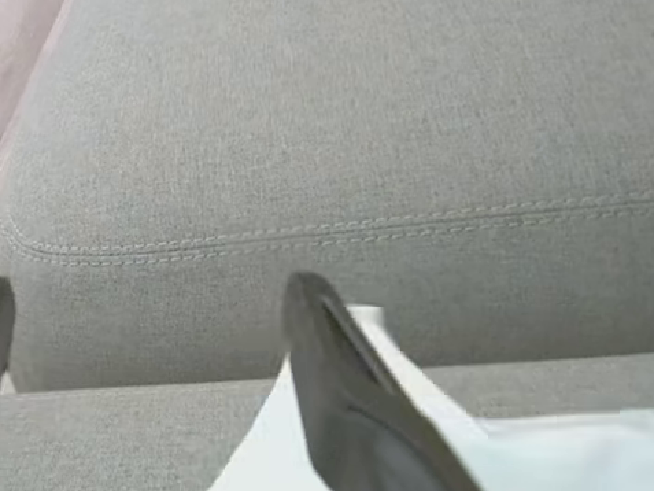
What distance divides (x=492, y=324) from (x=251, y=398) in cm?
16.6

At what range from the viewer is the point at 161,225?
1.181ft

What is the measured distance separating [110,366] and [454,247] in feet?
0.64

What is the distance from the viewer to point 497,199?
0.36 metres

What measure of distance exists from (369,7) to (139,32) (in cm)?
15.9

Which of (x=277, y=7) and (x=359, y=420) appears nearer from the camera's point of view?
(x=359, y=420)

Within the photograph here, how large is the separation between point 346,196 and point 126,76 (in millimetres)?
177

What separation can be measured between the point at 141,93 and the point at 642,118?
0.872ft

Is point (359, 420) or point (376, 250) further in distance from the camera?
point (376, 250)

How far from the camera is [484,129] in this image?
373mm

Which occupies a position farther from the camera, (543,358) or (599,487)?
(543,358)

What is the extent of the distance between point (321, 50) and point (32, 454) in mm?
289

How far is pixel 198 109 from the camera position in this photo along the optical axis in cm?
39.7

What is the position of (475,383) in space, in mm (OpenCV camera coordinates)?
(52, 50, 270)

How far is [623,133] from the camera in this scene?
0.37 m

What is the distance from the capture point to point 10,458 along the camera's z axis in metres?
0.23

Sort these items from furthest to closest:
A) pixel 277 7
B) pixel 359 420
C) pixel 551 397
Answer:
pixel 277 7, pixel 551 397, pixel 359 420

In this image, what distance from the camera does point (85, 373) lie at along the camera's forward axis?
0.38m

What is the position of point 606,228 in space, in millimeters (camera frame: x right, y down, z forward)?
(126, -8, 362)

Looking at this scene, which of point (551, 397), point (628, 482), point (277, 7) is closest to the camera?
point (628, 482)

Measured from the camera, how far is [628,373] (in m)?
0.27

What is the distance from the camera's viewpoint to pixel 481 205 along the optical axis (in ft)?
1.18

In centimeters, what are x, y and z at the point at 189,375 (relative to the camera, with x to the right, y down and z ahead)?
(-7.6, 7.4, 37.6)
